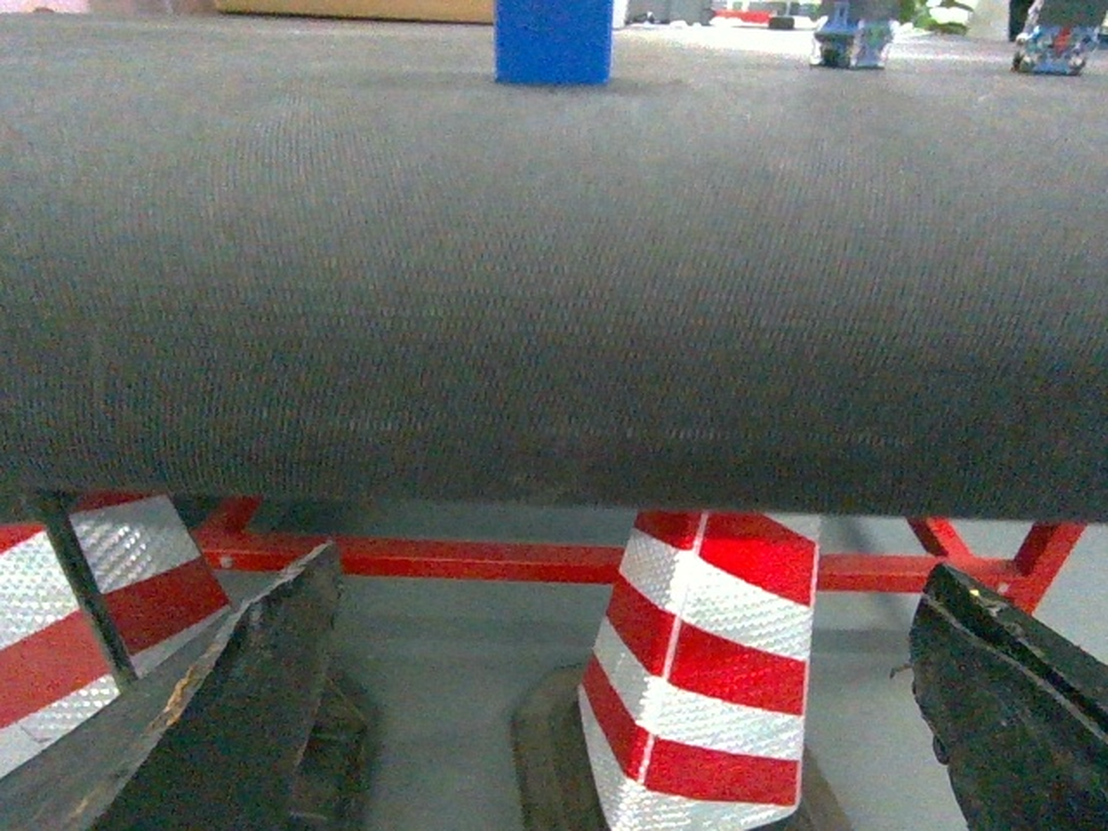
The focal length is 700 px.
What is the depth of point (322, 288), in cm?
14.7
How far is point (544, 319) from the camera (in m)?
0.15
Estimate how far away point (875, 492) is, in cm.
15.9
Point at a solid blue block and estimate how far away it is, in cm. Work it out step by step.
Position in the image: (551, 42)
Edge pixels: (496, 42), (611, 42)
Apparent size = 611 - 496 = 115 px
Physical size ≈ 4.7 cm
Depth = focal length · physical size / apparent size = 700 · 4.7 / 115 = 28.6 cm
